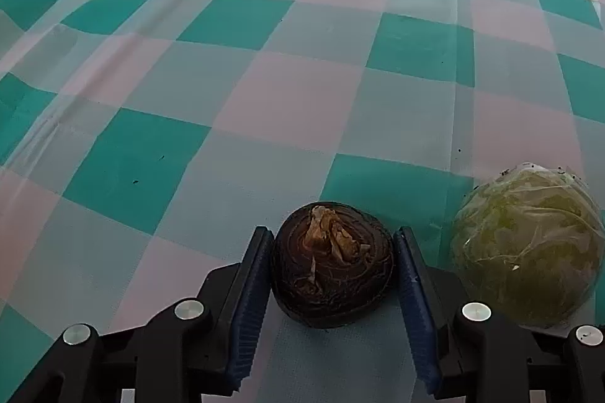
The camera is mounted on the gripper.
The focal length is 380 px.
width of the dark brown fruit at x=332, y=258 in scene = 3.5cm
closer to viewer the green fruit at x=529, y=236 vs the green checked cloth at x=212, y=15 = the green fruit
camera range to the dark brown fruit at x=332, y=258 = 10.1cm
